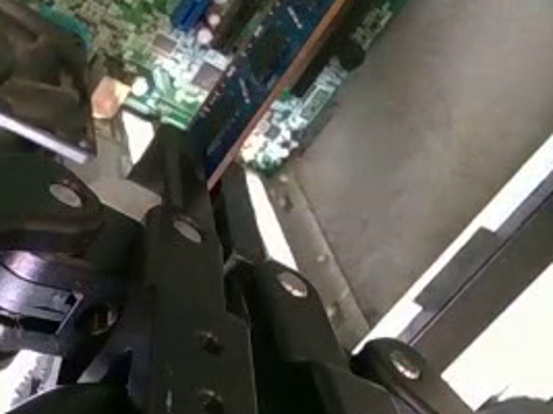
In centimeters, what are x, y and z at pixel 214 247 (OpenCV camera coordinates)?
(-0.9, 0.6, 11.7)

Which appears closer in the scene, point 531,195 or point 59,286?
point 59,286

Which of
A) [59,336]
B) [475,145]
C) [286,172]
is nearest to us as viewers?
[59,336]

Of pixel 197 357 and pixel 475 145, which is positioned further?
pixel 475 145

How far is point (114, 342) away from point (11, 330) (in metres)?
0.018

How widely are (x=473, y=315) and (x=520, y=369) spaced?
0.304 meters

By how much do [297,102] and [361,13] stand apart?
48mm

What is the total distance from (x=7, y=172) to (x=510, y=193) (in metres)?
0.167

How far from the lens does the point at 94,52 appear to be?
1.125ft

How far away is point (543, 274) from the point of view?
0.251 m

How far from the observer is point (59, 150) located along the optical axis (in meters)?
0.208

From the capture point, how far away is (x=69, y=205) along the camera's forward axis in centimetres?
10.9

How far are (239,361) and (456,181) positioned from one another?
216 millimetres

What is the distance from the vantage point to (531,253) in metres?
0.246

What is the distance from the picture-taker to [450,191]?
0.972 feet

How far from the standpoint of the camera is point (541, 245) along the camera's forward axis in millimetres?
246

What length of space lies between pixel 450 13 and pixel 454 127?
0.056 metres

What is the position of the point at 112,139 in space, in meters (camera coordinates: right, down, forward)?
(-0.066, -0.027, 0.323)

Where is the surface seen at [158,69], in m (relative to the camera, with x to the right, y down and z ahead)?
(-0.052, -0.060, 0.353)

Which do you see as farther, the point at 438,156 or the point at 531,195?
the point at 438,156

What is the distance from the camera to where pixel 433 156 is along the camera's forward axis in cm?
31.2

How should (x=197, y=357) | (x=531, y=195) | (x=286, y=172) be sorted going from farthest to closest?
(x=286, y=172) → (x=531, y=195) → (x=197, y=357)

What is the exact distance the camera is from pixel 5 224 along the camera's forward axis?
9.7 cm
